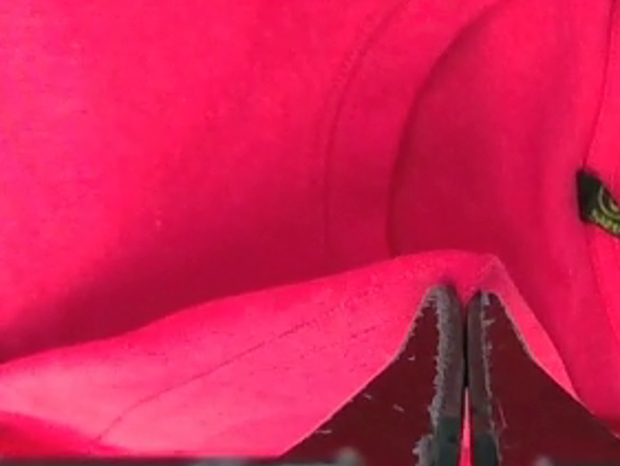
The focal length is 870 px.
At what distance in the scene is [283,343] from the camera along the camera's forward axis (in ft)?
0.76

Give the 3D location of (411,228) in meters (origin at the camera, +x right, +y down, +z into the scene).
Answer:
(0.030, -0.001, 0.253)

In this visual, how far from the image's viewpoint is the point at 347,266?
0.832 ft

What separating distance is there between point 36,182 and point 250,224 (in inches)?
2.26

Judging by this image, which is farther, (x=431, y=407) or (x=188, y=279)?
(x=188, y=279)

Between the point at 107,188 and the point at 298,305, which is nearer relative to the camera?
the point at 298,305

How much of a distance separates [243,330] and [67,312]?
5.6 cm

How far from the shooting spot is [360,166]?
0.25 meters

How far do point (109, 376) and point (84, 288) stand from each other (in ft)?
0.09

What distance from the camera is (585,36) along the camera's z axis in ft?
0.75

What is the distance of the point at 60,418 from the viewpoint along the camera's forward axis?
255 mm

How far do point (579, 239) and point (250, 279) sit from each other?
0.10m

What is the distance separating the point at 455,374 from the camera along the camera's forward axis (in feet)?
0.35

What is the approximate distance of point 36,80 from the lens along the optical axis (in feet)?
0.79

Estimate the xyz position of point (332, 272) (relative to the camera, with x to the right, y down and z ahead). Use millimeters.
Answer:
(7, 11, 254)

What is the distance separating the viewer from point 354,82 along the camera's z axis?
241 millimetres

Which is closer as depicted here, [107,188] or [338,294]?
[338,294]

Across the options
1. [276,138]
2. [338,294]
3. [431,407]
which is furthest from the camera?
[276,138]

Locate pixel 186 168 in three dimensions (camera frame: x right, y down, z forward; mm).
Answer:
(-33, -18, 248)

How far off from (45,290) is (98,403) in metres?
0.04

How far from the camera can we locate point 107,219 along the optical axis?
0.25m

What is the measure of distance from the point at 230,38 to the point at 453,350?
0.15 meters

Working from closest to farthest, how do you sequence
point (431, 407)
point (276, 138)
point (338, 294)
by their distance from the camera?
point (431, 407) → point (338, 294) → point (276, 138)
